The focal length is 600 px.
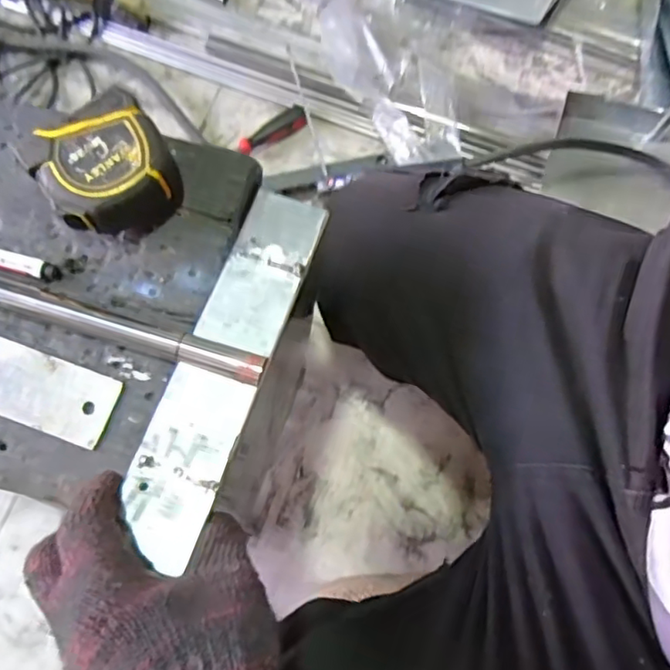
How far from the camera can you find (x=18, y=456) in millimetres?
358

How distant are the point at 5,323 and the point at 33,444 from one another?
0.080m

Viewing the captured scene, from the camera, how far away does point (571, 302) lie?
1.392 feet

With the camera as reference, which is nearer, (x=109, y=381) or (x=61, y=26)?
(x=109, y=381)

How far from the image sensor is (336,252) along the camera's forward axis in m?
0.528

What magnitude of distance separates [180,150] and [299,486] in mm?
459

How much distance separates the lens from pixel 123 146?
0.361m

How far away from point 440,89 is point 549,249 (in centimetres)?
49.3

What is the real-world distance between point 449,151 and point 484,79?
0.151 m

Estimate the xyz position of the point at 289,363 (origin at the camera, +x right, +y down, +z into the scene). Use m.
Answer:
(-0.058, 0.036, 0.759)

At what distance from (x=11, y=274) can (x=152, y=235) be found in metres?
0.091

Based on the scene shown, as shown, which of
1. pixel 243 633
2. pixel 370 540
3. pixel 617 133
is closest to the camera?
pixel 243 633

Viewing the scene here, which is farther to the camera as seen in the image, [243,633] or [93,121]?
[93,121]

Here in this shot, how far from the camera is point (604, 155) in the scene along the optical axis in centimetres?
81.3

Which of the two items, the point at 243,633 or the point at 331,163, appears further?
the point at 331,163

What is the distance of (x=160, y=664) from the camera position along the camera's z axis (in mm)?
249

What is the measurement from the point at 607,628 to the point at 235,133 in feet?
2.474

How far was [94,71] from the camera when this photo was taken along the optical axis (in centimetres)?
88.6

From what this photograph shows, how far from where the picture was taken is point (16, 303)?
36.9cm

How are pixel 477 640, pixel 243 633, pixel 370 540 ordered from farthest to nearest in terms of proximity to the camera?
pixel 370 540
pixel 477 640
pixel 243 633

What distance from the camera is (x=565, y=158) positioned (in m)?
0.827

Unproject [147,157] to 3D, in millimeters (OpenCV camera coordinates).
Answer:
(-113, -107, 359)

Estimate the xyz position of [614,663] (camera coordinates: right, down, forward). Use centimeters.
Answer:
(15.6, 18.3, 33.5)
